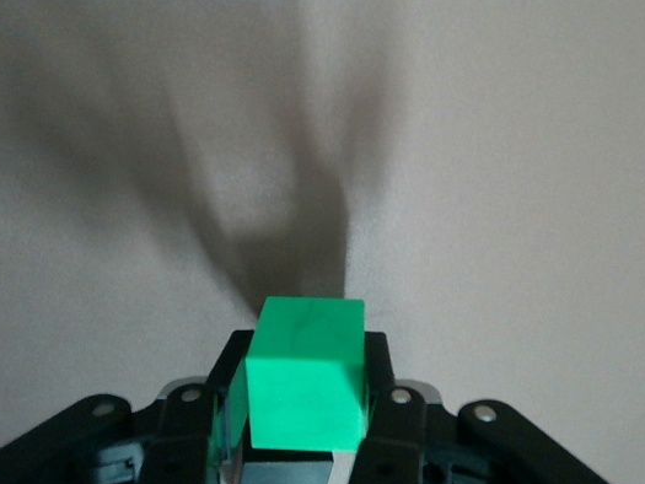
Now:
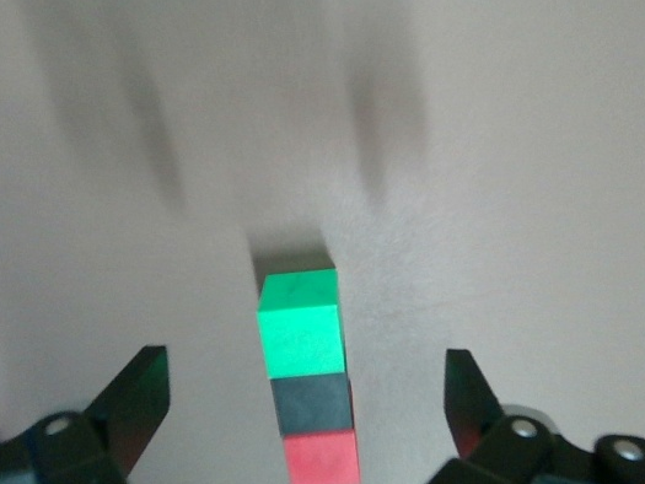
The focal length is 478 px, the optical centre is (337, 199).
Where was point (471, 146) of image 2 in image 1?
[429, 121]
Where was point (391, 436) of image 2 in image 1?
hidden
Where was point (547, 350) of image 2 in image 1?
[494, 359]
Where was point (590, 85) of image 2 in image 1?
[585, 49]
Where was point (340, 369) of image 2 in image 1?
moved
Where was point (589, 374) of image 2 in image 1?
[536, 381]
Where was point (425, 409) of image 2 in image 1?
hidden
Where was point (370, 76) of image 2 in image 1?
[297, 15]
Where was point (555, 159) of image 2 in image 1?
[531, 141]
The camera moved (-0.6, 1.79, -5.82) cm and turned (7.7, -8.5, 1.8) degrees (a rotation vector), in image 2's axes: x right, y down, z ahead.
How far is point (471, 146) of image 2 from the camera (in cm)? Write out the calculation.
In image 1: (429, 121)
Lens distortion: small
With the camera's turn undone = (429, 121) rotated by (-7.7, 8.5, -1.8) degrees = (502, 180)
Parallax in y = 180 − 146 = 34 px
Pixels from centre = 180 − 199 = -19 px
Depth = (focal length × move down − pixels from centre × move ahead) ÷ parallax = (478 × 1.79 − (-19) × (-5.82)) ÷ 34 = (855.62 − 110.58) ÷ 34 = 745.04 ÷ 34 = 21.9 cm
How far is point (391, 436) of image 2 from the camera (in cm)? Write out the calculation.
In image 1: hidden, so can't triangulate
Depth by eye ≈ 26.4 cm
